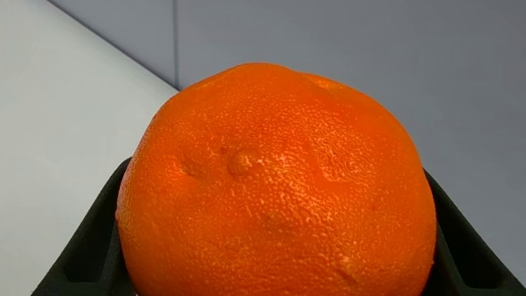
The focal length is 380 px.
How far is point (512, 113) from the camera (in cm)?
23.7
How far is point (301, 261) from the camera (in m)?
0.06
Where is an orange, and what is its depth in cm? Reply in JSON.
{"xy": [275, 204], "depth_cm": 6.6}
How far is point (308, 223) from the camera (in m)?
0.06
